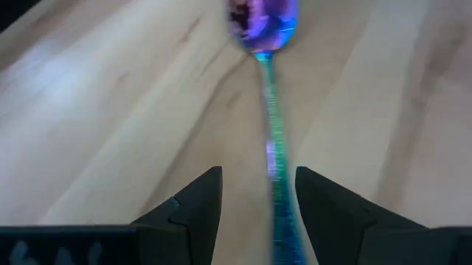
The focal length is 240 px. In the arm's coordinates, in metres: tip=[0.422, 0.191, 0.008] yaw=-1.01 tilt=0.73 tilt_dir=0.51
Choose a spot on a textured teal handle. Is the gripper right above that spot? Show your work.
Textured teal handle: pixel (287, 249)
Going straight down, the gripper lands at: (257, 181)
Error right in the image ~ 0.013 m
Error up in the image ~ -0.032 m
Image right, in the arm's axes = (cos(yaw), sin(yaw)) = (cos(-1.01), sin(-1.01)) = (0.532, -0.847)
Image up, in the arm's axes = (-sin(yaw), cos(yaw)) = (0.847, 0.532)
Move = error right * image right + error up * image up = 0.013 * (0.532, -0.847) + (-0.032) * (0.847, 0.532) = (-0.020, -0.028) m
Target = tip + move = (0.422, 0.191) + (-0.020, -0.028) = (0.402, 0.163) m
Length of the move = sqrt((-0.020)**2 + (-0.028)**2) = 0.034 m
Lined up (within 0.02 m)? 0.034 >= 0.02, so no
